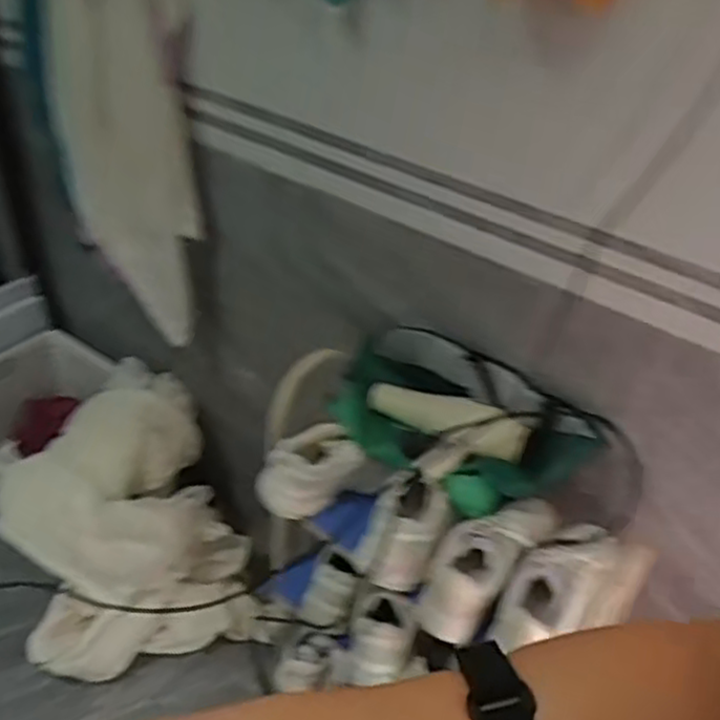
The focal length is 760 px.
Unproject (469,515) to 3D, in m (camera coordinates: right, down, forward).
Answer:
(0.149, 0.212, 1.033)

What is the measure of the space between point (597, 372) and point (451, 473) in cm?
24.0

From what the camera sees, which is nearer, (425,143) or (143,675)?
(425,143)

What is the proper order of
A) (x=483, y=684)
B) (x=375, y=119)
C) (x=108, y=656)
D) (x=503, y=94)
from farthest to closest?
1. (x=108, y=656)
2. (x=375, y=119)
3. (x=503, y=94)
4. (x=483, y=684)

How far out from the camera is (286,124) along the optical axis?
1090 mm

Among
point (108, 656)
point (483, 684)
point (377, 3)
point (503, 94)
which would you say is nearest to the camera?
point (483, 684)

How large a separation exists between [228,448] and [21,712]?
619 mm

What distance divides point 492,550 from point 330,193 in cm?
55.7

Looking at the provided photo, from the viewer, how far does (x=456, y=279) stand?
1.07 m

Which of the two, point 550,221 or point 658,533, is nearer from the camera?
point 550,221

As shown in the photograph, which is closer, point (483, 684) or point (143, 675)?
point (483, 684)

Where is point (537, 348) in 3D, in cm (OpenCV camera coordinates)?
(24.6, -1.5, 105.1)

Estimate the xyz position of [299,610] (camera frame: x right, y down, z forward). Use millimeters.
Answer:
(-102, 421, 1279)

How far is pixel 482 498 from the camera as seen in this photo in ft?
3.38

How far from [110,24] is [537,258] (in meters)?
0.70

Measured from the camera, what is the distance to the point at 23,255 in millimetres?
1672

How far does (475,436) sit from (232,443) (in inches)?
27.15

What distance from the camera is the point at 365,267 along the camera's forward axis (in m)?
1.14

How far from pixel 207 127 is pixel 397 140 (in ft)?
0.96

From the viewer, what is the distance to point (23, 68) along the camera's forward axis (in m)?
1.40

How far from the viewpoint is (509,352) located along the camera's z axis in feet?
3.54

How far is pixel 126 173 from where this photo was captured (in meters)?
1.24

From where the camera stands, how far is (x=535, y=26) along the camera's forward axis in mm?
847
